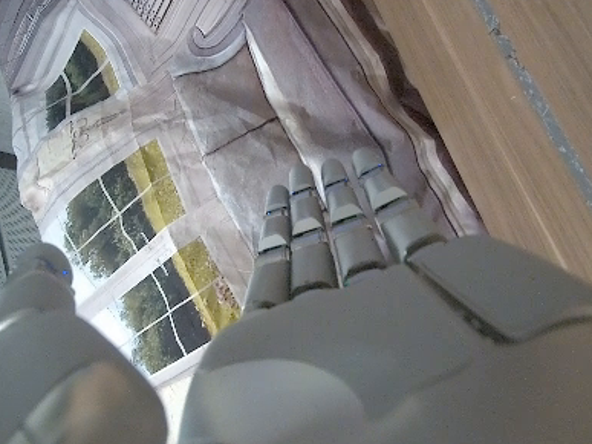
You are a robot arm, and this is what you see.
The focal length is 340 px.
### Give me the range from the camera to the curtain seen at [184, 68]. I need it in centimeters.
65.6

### How far is the spot at [89, 181] from where the picture was taken, in centimeters?
60.9

### For the log: distance between the spot at [383, 121] and the curtain seen at [184, 68], in centimeters?
39.4

### I'm wondering how far the spot at [127, 196] is from the spot at [89, 181]. I need it in centimeters.
8.7

### I'm wondering how far the spot at [219, 66] is from the spot at [113, 62]. I need it in centimeters.
26.2

### Camera distance of the spot at [383, 121], in centimeters?
56.0

